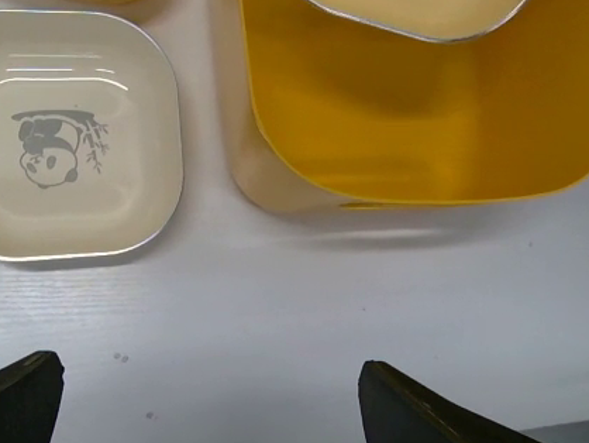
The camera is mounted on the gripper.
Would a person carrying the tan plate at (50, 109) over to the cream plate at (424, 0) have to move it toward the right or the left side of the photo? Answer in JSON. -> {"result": "right"}
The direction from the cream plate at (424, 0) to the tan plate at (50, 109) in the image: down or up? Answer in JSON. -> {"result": "down"}
